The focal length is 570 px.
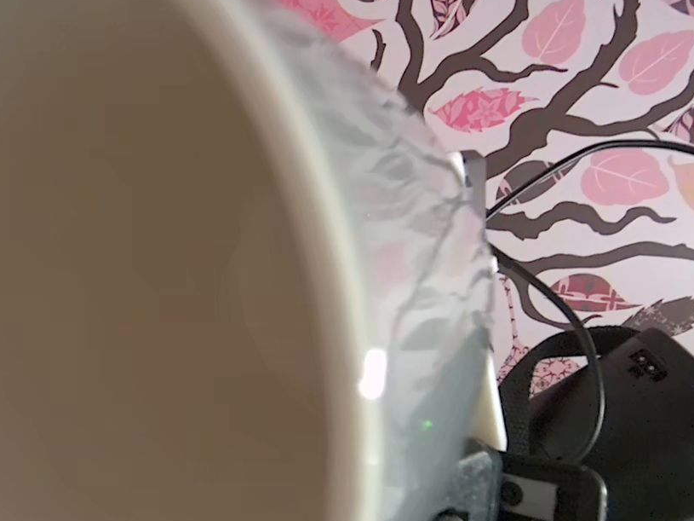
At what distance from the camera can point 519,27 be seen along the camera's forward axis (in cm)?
62.6

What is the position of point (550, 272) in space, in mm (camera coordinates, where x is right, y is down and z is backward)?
(184, 15, -643)

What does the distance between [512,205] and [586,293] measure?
0.342 ft

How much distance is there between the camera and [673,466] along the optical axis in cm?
22.5

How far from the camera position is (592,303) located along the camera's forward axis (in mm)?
642

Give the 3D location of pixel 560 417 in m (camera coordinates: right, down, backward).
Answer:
(0.075, 0.056, -0.243)

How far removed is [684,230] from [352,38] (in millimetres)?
343

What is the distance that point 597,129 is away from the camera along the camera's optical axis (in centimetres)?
62.9

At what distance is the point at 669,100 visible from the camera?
2.048 ft

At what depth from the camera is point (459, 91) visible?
0.634m

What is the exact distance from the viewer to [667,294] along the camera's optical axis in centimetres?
63.7

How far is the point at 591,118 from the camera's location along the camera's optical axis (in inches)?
24.78

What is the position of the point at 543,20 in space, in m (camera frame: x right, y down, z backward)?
(0.164, -0.200, -0.624)

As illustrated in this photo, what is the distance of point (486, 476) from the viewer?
157 mm
